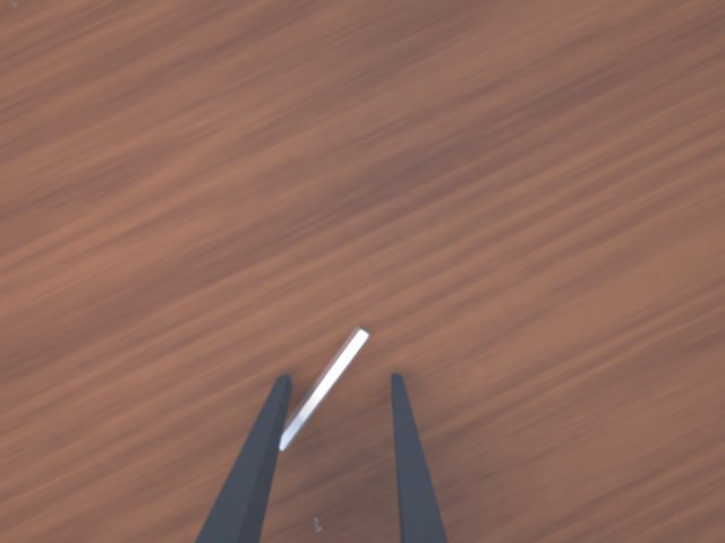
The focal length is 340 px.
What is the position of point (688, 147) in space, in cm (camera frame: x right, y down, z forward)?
(9.4, -3.6, 9.6)

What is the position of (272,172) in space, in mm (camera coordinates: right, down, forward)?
(-25, -28, 94)

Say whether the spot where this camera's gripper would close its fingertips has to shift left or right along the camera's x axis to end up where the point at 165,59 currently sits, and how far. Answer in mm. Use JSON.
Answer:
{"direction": "left", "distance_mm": 48}

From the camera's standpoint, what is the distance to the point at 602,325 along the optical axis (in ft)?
0.32

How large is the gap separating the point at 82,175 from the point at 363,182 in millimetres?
78

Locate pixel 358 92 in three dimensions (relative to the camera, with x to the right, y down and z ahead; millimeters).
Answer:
(-1, -50, 93)

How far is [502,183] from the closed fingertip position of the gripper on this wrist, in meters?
0.07

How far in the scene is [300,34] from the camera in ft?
0.30

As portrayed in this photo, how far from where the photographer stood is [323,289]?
3.79 inches

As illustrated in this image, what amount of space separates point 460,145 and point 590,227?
0.147ft

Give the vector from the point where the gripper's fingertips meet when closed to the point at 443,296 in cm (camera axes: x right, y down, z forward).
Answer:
(3.0, -2.3, 0.2)

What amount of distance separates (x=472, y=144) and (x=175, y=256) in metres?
0.09

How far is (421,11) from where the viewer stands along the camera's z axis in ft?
0.30

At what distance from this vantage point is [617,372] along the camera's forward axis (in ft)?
0.33

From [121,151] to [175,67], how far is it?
0.090ft

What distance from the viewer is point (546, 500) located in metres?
0.10

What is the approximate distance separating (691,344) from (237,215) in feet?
0.45

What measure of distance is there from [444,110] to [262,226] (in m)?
0.06

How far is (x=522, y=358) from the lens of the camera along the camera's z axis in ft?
0.32

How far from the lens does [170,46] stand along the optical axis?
0.301ft

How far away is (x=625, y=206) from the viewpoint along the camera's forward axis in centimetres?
9.7
